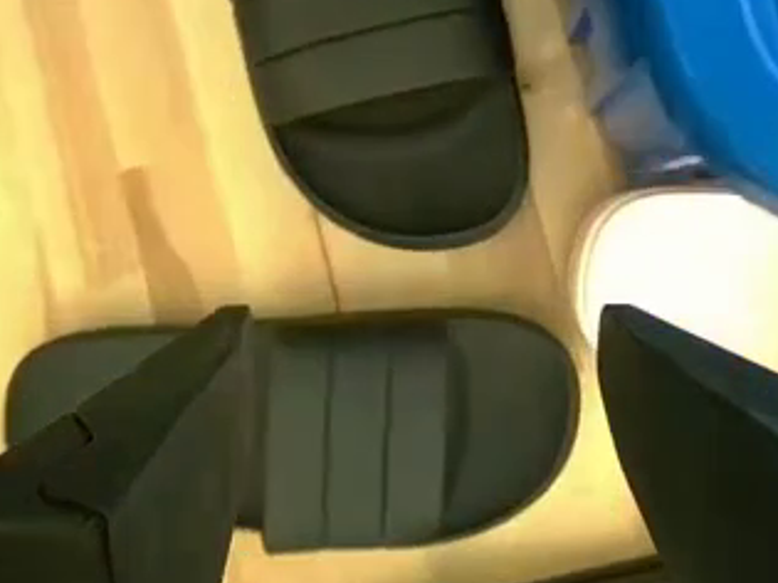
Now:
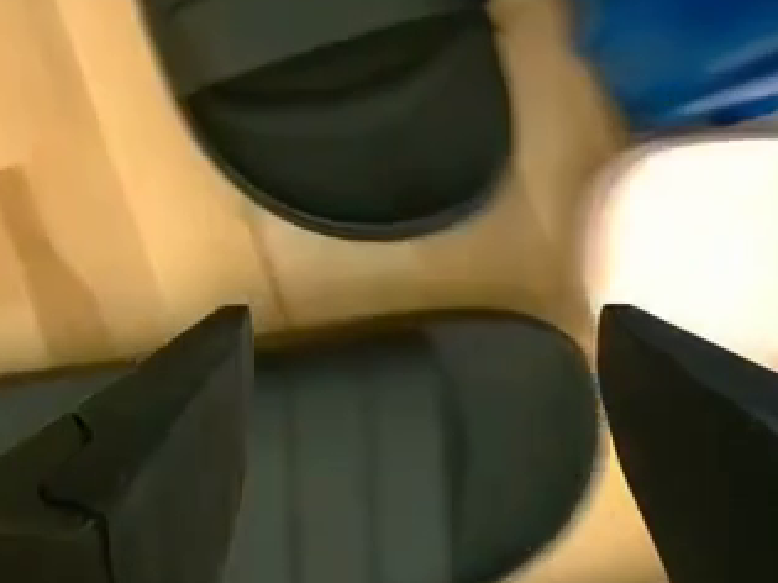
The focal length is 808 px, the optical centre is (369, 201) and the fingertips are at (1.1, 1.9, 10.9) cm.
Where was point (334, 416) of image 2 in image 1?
[365, 385]
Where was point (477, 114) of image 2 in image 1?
[501, 156]
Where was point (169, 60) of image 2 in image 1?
[260, 98]
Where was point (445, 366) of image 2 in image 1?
[457, 355]
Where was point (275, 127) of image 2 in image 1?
[341, 154]
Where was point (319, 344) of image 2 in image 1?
[359, 326]
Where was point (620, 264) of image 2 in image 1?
[606, 284]
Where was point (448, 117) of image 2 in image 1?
[477, 156]
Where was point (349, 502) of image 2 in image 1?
[369, 451]
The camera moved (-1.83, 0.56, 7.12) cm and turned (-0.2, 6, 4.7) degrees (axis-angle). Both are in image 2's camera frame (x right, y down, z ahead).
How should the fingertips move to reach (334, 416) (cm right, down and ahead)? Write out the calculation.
Same point in image 1: (365, 385)
Lens distortion: small
Without the rotation = (365, 385) rotated by (0.2, -6, -4.7) degrees = (295, 386)
Parallax in x = 295 - 334 = -39 px
Pixels from centre = 295 - 369 = -74 px
Depth = (focal length · move right - pixels from centre · move ahead) / parallax = (808 · (-1.83) - (-74) · 7.12) / (-39) = (-1478.64 - (-526.88)) / (-39) = -951.76 / (-39) = 24.4 cm
Right of the camera = (x - centre x) · depth / focal length = (334 - 369) · 24.4 / 808 = -1.1 cm
Down from the camera = (y - centre y) · depth / focal length = (416 - 201) · 24.4 / 808 = 6.5 cm
Offset = (right, down, depth) - fingertips = (-1.1, 6.5, 24.4) - (1.1, 1.9, 10.9) = (-2.2, 4.6, 13.5) cm
Would the fingertips close on that exact spot? no
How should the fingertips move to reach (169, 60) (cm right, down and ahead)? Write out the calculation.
Same point in image 1: (260, 98)
Lens distortion: small
Without the rotation = (260, 98) rotated by (0.2, -6, -4.7) degrees = (164, 106)
Parallax in y = 106 - 60 = 46 px
Pixels from centre = 106 - 201 = -95 px
Depth = (focal length · move down - pixels from centre · move ahead) / parallax = (808 · 0.56 - (-95) · 7.12) / 46 = (452.48 - (-676.4)) / 46 = 1128.88 / 46 = 24.5 cm
Right of the camera = (x - centre x) · depth / focal length = (169 - 369) · 24.5 / 808 = -6.1 cm
Down from the camera = (y - centre y) · depth / focal length = (60 - 201) · 24.5 / 808 = -4.3 cm
Offset = (right, down, depth) - fingertips = (-6.1, -4.3, 24.5) - (1.1, 1.9, 10.9) = (-7.2, -6.2, 13.6) cm
Would the fingertips close on that exact spot? no
